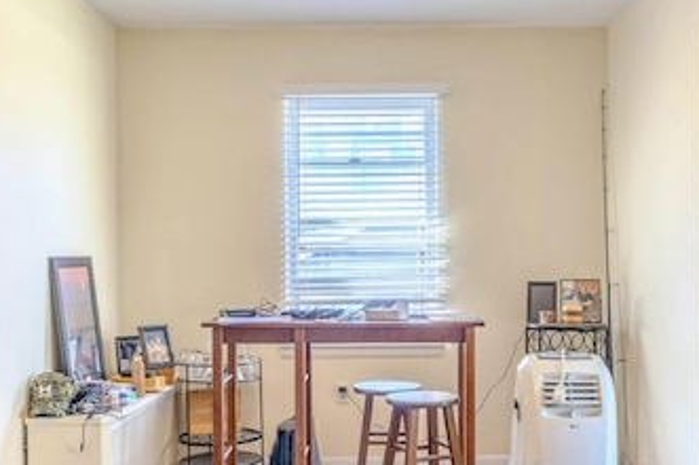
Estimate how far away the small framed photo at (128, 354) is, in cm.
381.8
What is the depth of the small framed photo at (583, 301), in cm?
374.0
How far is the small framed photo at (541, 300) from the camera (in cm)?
391.4
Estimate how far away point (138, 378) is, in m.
3.45
